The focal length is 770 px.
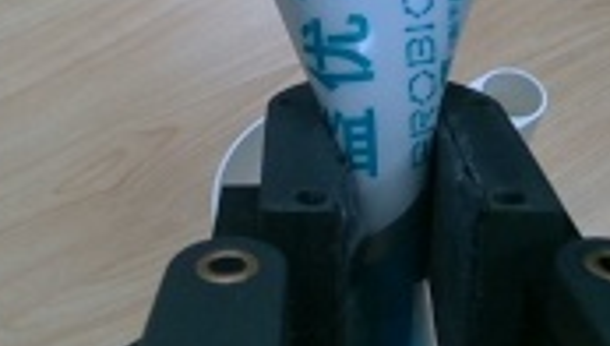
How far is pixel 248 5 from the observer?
0.41m

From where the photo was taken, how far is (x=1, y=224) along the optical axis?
1.073ft

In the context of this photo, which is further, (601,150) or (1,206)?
(601,150)

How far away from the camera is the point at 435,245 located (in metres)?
0.10

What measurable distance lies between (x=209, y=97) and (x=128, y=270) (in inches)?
3.77

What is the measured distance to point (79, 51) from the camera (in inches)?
15.11

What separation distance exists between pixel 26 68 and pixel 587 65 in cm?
28.2

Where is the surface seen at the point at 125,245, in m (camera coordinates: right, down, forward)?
(-0.075, 0.030, 0.323)

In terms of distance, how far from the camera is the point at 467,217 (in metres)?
0.08

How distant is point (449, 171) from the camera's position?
0.09 metres

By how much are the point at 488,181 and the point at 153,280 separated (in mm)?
250

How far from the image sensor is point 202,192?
0.34 meters

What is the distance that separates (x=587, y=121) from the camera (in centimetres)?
36.4

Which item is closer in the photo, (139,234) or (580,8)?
(139,234)

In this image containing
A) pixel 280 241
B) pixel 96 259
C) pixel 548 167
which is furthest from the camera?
pixel 548 167

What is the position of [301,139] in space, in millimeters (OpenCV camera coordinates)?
(0, -4, 90)

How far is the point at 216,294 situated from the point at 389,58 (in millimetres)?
32

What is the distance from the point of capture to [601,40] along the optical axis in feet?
1.29

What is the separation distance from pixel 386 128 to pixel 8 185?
0.29m

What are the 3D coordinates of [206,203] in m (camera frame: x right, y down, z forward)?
(-0.043, 0.013, 0.335)

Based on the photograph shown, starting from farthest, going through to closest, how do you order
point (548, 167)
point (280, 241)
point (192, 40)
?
point (192, 40)
point (548, 167)
point (280, 241)

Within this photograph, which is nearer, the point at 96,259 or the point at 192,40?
the point at 96,259

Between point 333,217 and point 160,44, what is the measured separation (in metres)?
0.33
